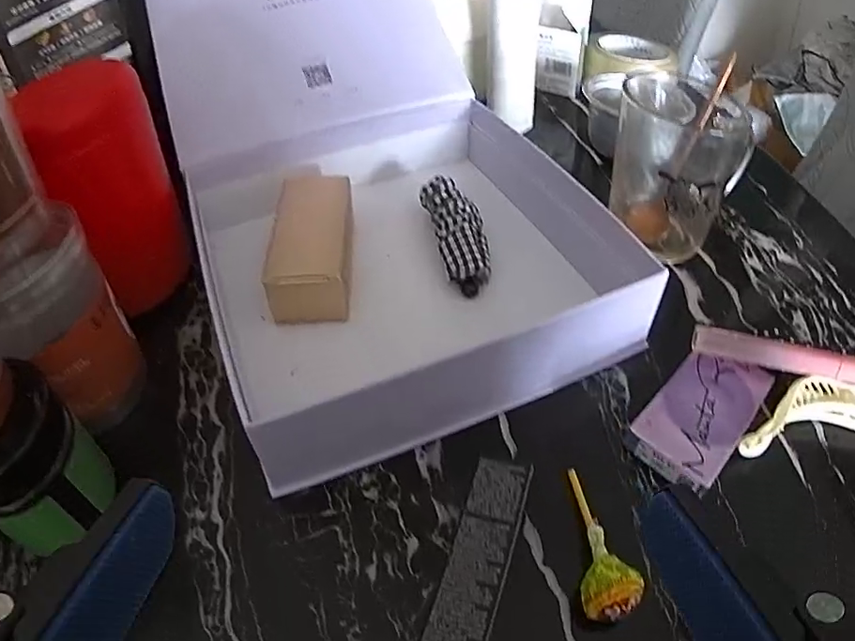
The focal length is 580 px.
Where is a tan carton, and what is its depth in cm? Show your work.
Pixel: (309, 251)
Edges: (267, 246), (352, 248)
Apparent span = √((352 - 267)² + (248 - 246)²) = 85 px
Actual span ≈ 5.0 cm
Depth = focal length · actual span / apparent span = 580 · 5.0 / 85 = 34.1 cm
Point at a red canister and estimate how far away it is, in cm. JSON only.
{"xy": [98, 180], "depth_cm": 27.7}
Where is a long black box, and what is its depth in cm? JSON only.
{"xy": [470, 588], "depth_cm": 21.1}
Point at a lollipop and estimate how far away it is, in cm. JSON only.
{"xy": [606, 574], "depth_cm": 20.5}
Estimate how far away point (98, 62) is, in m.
0.289
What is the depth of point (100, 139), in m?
0.268
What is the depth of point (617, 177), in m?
0.352
